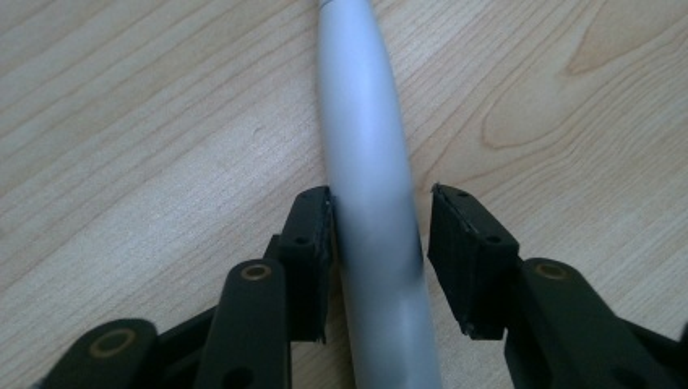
Need to know the nearer one: the surface at (x=351, y=269) or the surface at (x=242, y=200).
Answer:
the surface at (x=351, y=269)
So is the surface at (x=317, y=346) further from the camera than 0.078m, would you say? Reply YES or NO.
Answer:
YES
Report the depth value at the surface at (x=52, y=51). Report lengths in meters.
Answer:
0.109m
